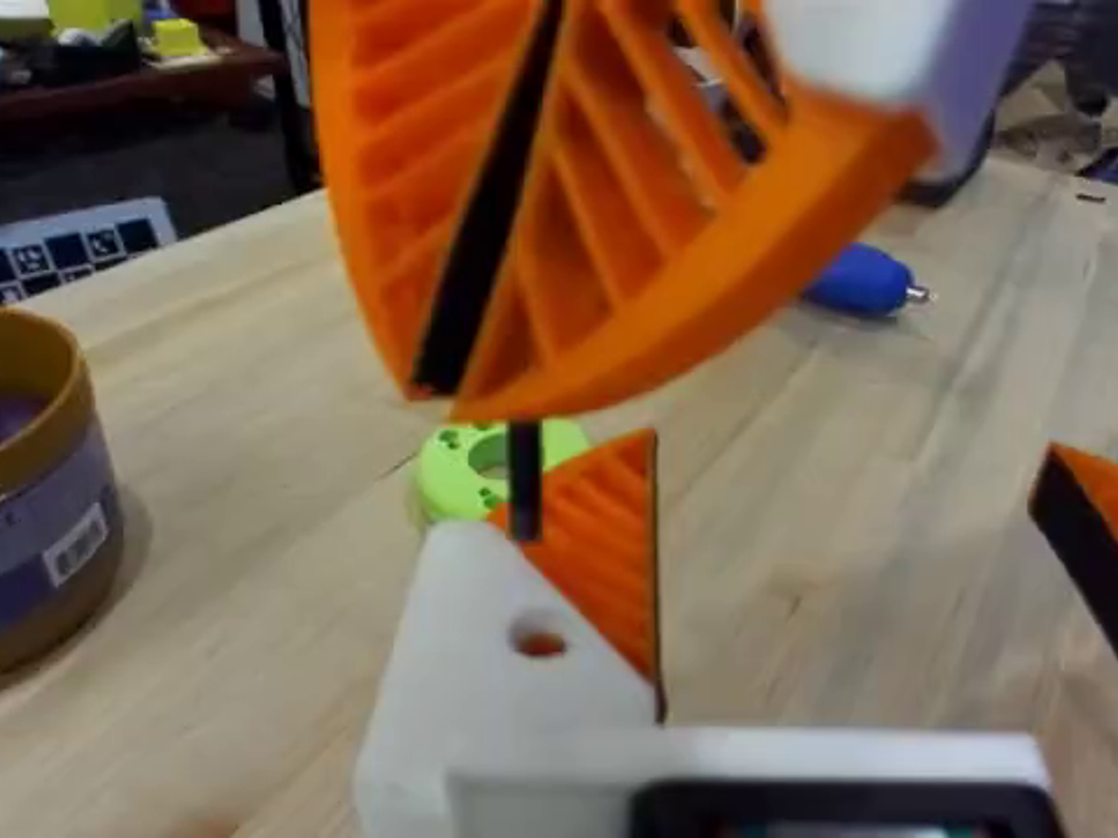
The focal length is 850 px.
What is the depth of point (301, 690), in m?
0.331
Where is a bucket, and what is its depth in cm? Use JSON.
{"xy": [5, 559], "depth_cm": 29.8}
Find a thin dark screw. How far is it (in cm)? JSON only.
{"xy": [520, 476], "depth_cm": 12.1}
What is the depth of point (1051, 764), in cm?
32.3
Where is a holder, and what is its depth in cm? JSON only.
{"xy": [450, 480], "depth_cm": 40.5}
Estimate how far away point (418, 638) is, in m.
0.108
